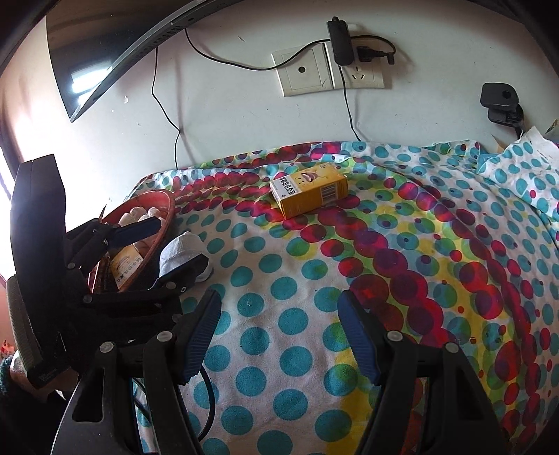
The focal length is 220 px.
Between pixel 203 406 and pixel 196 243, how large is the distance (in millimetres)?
160

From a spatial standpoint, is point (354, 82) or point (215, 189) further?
point (215, 189)

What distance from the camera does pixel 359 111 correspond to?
299 mm

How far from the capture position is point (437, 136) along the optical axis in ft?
0.91

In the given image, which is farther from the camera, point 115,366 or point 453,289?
point 453,289

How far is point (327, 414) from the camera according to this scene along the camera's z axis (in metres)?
0.11

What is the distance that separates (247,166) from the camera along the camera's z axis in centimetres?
39.9

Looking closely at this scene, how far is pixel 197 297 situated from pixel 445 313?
235 millimetres

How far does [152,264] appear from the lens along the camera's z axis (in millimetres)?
225

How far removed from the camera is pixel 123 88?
1.051 ft

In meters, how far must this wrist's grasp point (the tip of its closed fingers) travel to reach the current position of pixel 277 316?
0.05

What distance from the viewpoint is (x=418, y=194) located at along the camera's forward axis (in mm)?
222

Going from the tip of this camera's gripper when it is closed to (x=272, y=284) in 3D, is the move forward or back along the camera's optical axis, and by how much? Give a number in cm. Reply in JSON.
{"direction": "forward", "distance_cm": 7.0}

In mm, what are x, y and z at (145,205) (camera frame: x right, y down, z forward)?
(-286, -68, 395)

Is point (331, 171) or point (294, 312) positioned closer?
point (294, 312)

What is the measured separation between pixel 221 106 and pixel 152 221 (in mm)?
285

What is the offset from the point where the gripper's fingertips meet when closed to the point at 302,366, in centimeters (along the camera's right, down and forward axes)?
(1.7, 5.8, 0.9)

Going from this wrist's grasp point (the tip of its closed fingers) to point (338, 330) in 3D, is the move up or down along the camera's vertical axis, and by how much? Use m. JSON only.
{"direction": "down", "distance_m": 0.035}

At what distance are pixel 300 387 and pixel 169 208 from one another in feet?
0.92

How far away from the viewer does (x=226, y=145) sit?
40.6cm

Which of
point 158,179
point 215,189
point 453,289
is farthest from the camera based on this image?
point 158,179

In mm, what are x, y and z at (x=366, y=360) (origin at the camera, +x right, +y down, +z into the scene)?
(35, 48, 70)

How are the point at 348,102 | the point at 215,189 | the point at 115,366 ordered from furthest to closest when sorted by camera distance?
the point at 215,189, the point at 348,102, the point at 115,366

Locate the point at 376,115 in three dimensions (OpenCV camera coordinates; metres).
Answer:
(0.165, -0.207, 0.294)

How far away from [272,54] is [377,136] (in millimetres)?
229

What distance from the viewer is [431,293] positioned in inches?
5.71

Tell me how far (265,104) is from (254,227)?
0.23 metres
